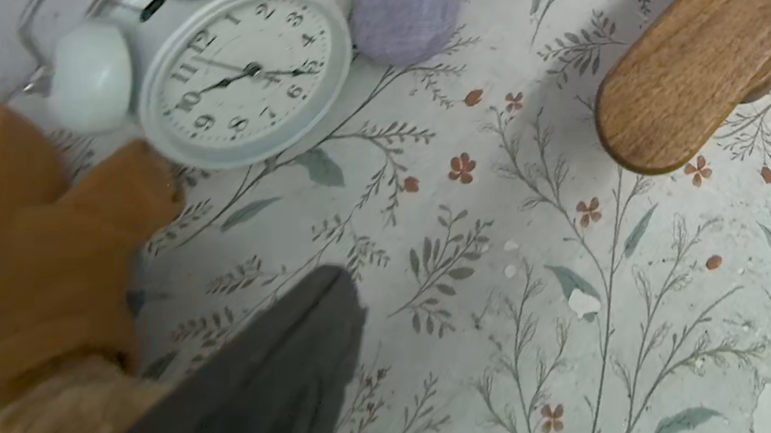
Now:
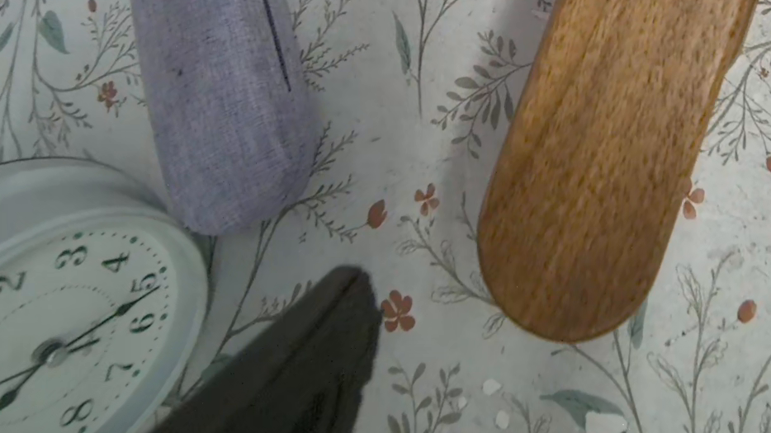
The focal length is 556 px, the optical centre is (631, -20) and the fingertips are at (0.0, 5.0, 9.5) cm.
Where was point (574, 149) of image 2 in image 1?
[675, 61]
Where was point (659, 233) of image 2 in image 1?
[704, 130]
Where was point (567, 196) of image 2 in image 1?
[661, 85]
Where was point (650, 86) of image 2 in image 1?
[730, 47]
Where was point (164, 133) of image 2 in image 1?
out of view
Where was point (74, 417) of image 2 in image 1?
[235, 126]
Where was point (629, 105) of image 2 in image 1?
[714, 52]
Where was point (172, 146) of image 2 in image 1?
out of view
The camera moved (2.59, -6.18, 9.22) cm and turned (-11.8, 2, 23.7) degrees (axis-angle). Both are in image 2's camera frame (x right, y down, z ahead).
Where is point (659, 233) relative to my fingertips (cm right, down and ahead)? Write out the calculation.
Same point in image 1: (704, 130)
Lens distortion: small
With the camera's turn undone = (704, 130) rotated by (11.8, -2, -23.7) degrees = (712, -22)
Shift in y = -22 - 233 = -255 px
Pixels from centre = -22 - (-20) = -2 px
Depth = (focal length · move down - pixels from centre · move ahead) / shift = (556 · (-6.18) - (-2) · 9.22) / (-255) = (-3436.08 - (-18.44)) / (-255) = -3417.64 / (-255) = 13.4 cm
Right of the camera ≈ 0.7 cm
Down from the camera ≈ 5.7 cm
Offset = (right, down, depth) - fingertips = (0.7, 5.7, 13.4) - (0.0, 5.0, 9.5) = (0.7, 0.7, 3.9) cm
Between the fingers? no
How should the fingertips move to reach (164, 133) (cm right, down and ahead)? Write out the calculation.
Same point in image 1: out of view, so can't triangulate
Depth by eye ≈ 23.1 cm
Right of the camera ≈ -19.4 cm
Down from the camera ≈ 6.0 cm
Offset = (right, down, depth) - fingertips = (-19.4, 6.0, 23.1) - (0.0, 5.0, 9.5) = (-19.4, 1.0, 13.6) cm
Between the fingers? no
